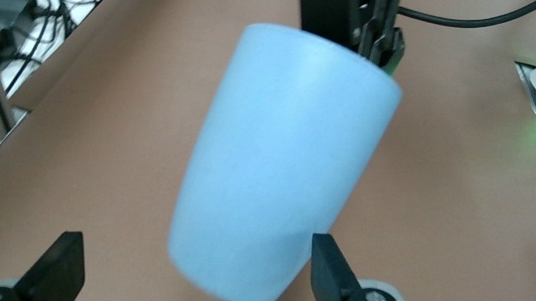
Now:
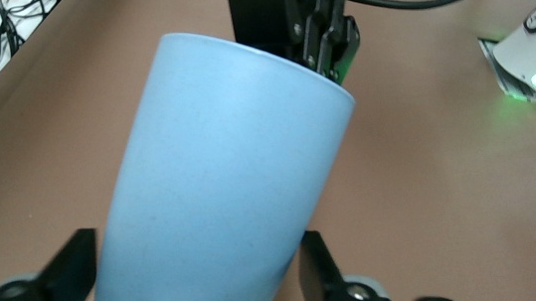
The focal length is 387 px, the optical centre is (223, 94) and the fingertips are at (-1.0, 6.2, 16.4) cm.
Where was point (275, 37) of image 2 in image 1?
[337, 37]
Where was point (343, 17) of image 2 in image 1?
[393, 28]
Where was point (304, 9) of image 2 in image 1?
[363, 17]
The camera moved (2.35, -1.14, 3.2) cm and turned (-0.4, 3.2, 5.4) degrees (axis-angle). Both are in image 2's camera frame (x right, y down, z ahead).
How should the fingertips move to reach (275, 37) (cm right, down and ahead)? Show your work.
Match in image 1: (337, 37)
Lens distortion: small
Without the rotation = (337, 37) rotated by (0.4, -3.2, -5.4) degrees = (308, 26)
Shift in x = 308 - 275 = 33 px
Pixels from centre = 308 - 223 = 85 px
Depth = (focal length * move right - pixels from centre * move ahead) / shift = (387 * 2.35 - 85 * 3.2) / 33 = (909.45 - 272) / 33 = 637.45 / 33 = 19.3 cm
Right of the camera = (x - centre x) * depth / focal length = (275 - 223) * 19.3 / 387 = 2.6 cm
Down from the camera = (y - centre y) * depth / focal length = (37 - 94) * 19.3 / 387 = -2.8 cm
From the fingertips = (right, down, depth) - fingertips = (2.6, -2.8, 19.3) - (-1.0, 6.2, 16.4) = (3.6, -9.0, 2.9) cm
If I closed now, would that point be between the fingertips? no
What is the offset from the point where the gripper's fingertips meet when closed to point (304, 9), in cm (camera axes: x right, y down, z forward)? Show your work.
Match in image 1: (363, 17)
Lens distortion: small
Without the rotation = (363, 17) rotated by (0.4, -3.2, -5.4) degrees = (331, 4)
Shift in x = 331 - 304 = 27 px
Pixels from centre = 331 - 223 = 108 px
Depth = (focal length * move right - pixels from centre * move ahead) / shift = (387 * 2.35 - 108 * 3.2) / 27 = (909.45 - 345.6) / 27 = 563.85 / 27 = 20.9 cm
Right of the camera = (x - centre x) * depth / focal length = (304 - 223) * 20.9 / 387 = 4.4 cm
Down from the camera = (y - centre y) * depth / focal length = (9 - 94) * 20.9 / 387 = -4.6 cm
From the fingertips = (right, down, depth) - fingertips = (4.4, -4.6, 20.9) - (-1.0, 6.2, 16.4) = (5.4, -10.8, 4.5) cm
If I closed now, would that point be between the fingertips? no
